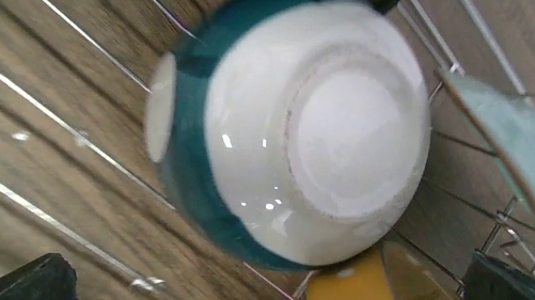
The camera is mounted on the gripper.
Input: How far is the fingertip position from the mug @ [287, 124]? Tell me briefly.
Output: approx 4.6 cm
